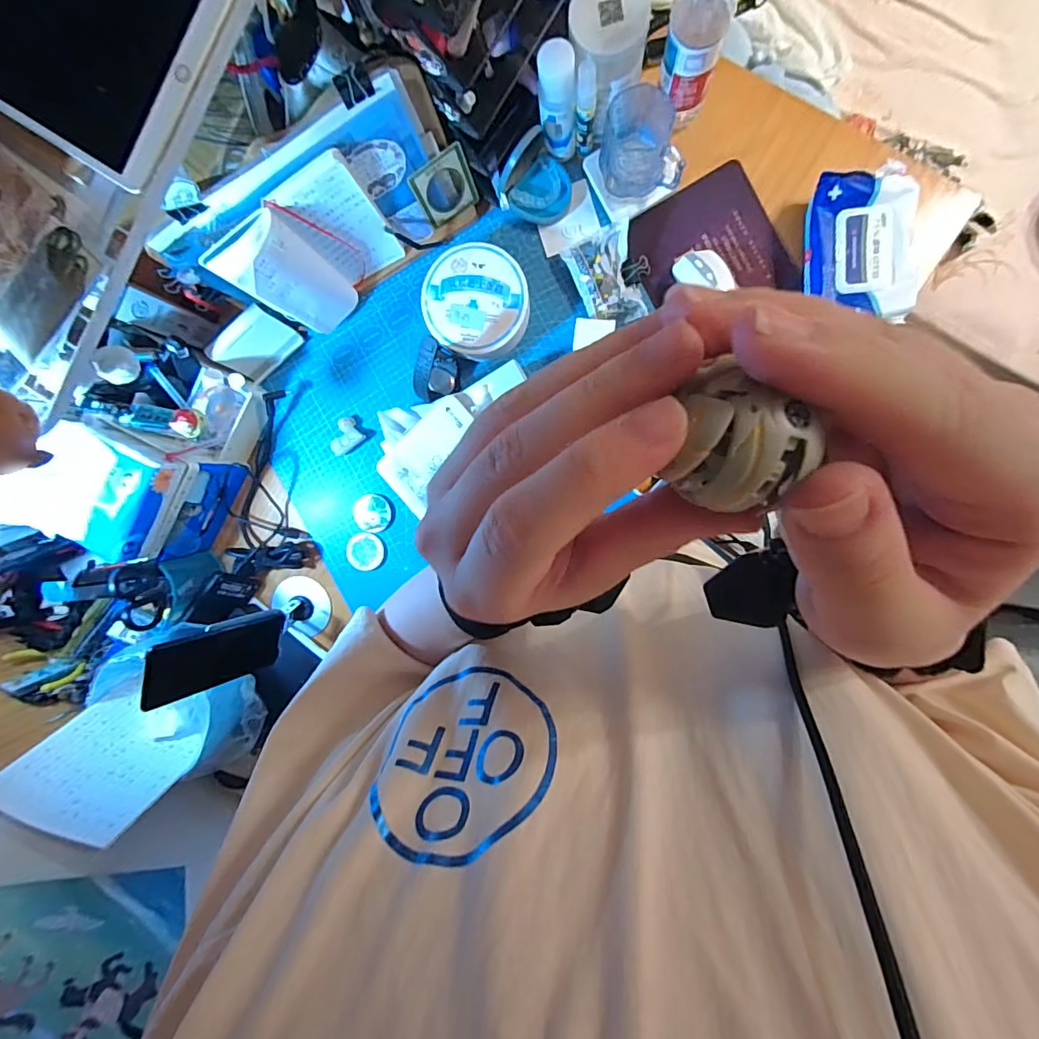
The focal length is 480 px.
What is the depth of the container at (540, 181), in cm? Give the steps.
Edge pixels: (536, 126), (536, 225)
Real size ≈ 13.0 cm
Apparent size = 225 − 126 = 99 px
Depth = focal length × real size ÷ apparent size = 480 × 13.0 ÷ 99 = 63.0 cm
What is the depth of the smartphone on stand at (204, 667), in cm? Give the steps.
Edge pixels: (142, 680), (283, 630)
Real size ≈ 17.8 cm
Apparent size = √((283 − 142)² + (680 − 630)²) = 150 px
Depth = focal length × real size ÷ apparent size = 480 × 17.8 ÷ 150 = 57.0 cm
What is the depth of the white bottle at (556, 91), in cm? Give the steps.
Edge pixels: (555, 37), (559, 159)
Real size ≈ 14.8 cm
Apparent size = √((559 − 555)² + (159 − 37)²) = 122 px
Depth = focal length × real size ÷ apparent size = 480 × 14.8 ÷ 122 = 58.2 cm
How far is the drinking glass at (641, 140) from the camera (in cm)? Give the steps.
Edge pixels: (646, 83), (624, 199)
Real size ≈ 15.0 cm
Apparent size = √((646 − 624)² + (199 − 83)²) = 118 px
Depth = focal length × real size ÷ apparent size = 480 × 15.0 ÷ 118 = 61.0 cm
